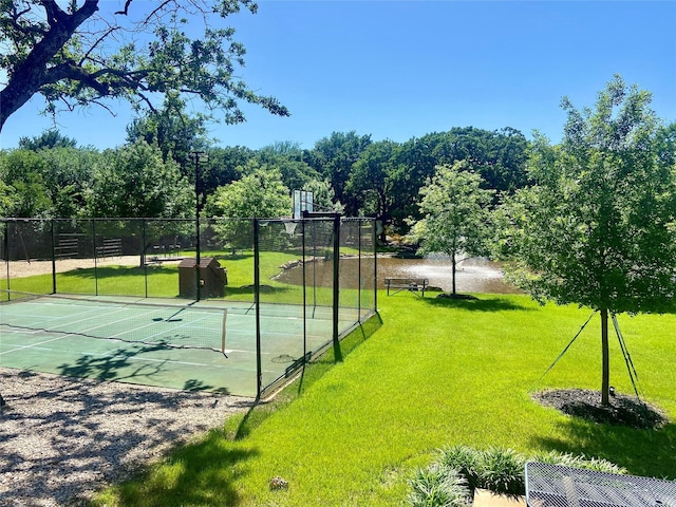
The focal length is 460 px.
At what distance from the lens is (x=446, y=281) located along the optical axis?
26109 mm

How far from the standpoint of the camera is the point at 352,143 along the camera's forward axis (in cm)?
7119

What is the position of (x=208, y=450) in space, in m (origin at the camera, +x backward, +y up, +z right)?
(-5.34, -2.29, -1.50)

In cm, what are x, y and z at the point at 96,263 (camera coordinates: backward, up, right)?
(-1750, -38, -920)

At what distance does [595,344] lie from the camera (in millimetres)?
10680

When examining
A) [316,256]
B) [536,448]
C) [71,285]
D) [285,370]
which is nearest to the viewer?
[536,448]

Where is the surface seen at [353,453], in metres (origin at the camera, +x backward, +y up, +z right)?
(-5.22, -2.28, 0.17)

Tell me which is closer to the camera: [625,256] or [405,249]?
[625,256]

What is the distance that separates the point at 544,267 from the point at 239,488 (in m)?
5.11

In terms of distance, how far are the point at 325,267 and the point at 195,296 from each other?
7.50 metres

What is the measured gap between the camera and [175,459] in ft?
16.7

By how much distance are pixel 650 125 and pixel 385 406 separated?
17.6 feet

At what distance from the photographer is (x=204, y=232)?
19734 mm

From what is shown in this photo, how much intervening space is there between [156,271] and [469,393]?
14.1m

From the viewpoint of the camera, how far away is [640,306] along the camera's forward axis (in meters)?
6.21

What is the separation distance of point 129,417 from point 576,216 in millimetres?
6874

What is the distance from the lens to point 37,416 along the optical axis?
6.42 metres

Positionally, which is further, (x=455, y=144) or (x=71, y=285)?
(x=455, y=144)

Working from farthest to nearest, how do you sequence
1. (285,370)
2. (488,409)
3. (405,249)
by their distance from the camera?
(405,249) → (285,370) → (488,409)

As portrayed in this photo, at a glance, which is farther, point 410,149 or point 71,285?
point 410,149

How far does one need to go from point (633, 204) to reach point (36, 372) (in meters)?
10.2

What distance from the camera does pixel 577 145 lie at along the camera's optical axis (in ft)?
22.1

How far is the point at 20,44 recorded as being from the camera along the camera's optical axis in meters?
8.75
